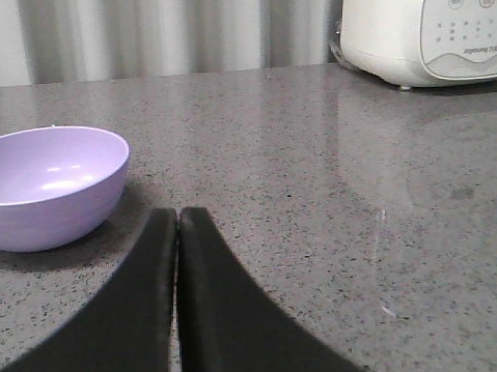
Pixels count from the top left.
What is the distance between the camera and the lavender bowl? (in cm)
Around 42.1 cm.

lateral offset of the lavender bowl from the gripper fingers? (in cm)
Left 12.0 cm.

